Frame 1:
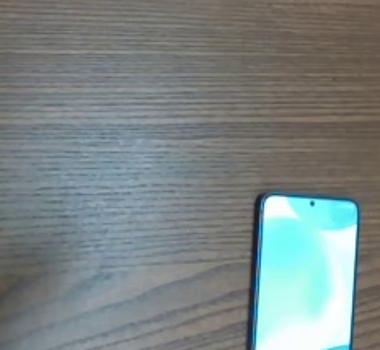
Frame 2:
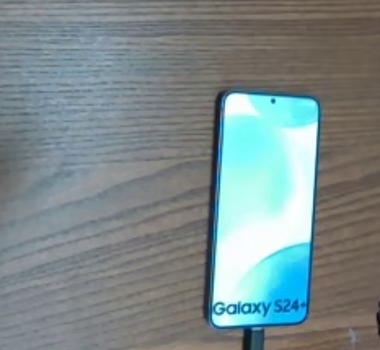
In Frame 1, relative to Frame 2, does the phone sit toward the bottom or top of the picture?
bottom
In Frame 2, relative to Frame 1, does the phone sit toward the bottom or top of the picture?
top
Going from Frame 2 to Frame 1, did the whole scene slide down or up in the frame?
down
